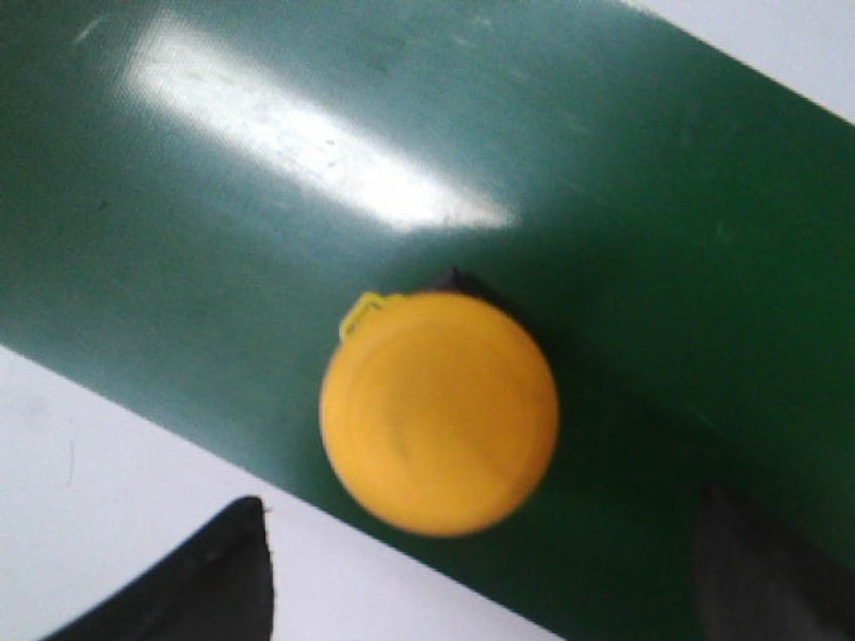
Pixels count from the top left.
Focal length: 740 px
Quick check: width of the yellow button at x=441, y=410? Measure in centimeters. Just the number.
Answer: 4.2
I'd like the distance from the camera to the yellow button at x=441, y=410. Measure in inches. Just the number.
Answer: 5.0
